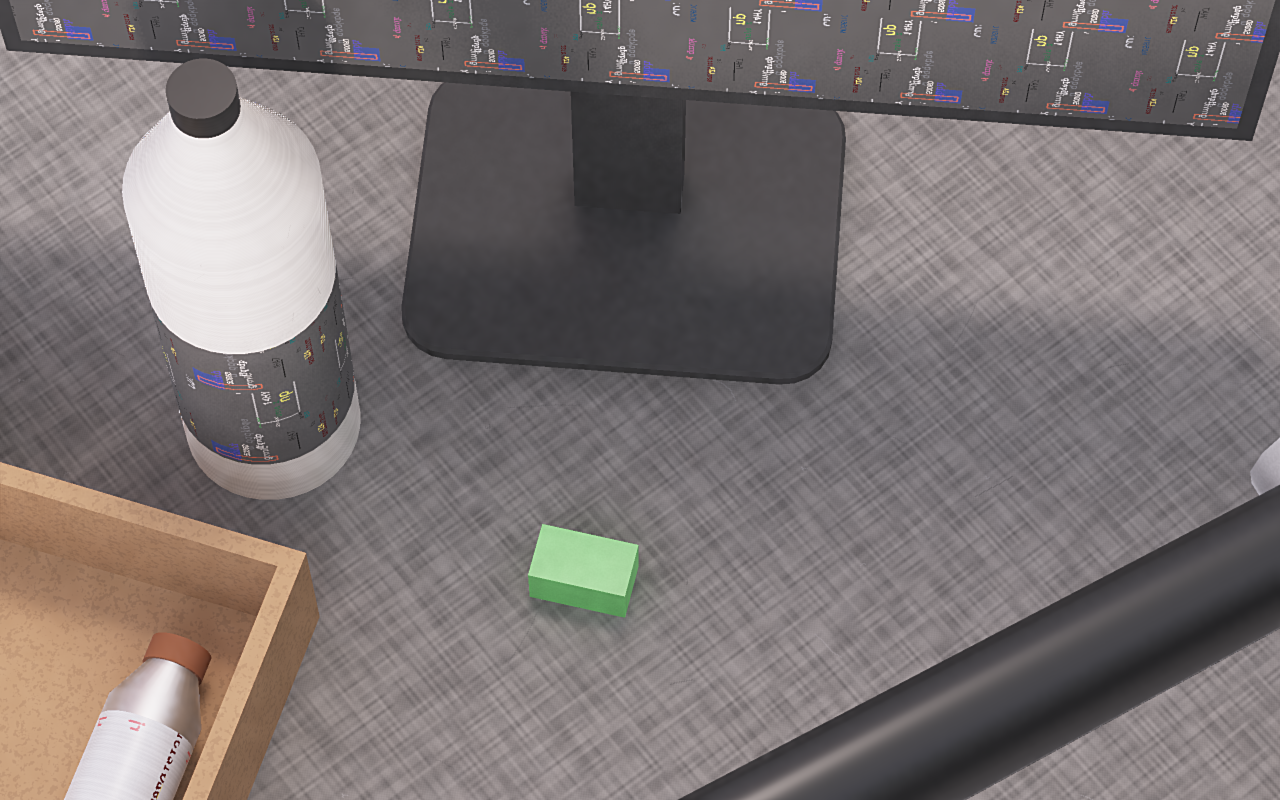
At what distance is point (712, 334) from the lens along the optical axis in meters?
1.701

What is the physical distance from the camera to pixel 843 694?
162.3 cm

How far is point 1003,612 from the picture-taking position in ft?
5.388

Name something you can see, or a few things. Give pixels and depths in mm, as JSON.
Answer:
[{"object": "monitor", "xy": [660, 196], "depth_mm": 1720}, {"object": "block", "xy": [583, 570], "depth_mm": 1624}]

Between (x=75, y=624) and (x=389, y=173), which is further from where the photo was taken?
(x=389, y=173)

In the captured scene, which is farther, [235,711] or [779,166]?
[779,166]

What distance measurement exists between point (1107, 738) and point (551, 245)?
380mm

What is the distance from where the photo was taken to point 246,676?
1546 mm

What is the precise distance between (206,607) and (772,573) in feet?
0.911

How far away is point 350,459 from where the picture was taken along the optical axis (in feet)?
5.514

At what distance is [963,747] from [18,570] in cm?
74.6

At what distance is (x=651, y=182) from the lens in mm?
1708

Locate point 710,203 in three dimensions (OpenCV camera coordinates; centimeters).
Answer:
(3.6, -10.2, 173.7)

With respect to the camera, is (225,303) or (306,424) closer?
(225,303)

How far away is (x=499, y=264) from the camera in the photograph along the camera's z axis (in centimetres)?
172.0

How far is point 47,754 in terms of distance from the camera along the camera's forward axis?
1.606 m

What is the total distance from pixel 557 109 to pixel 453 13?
202 mm

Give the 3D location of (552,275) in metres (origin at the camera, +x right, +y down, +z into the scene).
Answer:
(-0.045, -0.064, 1.717)
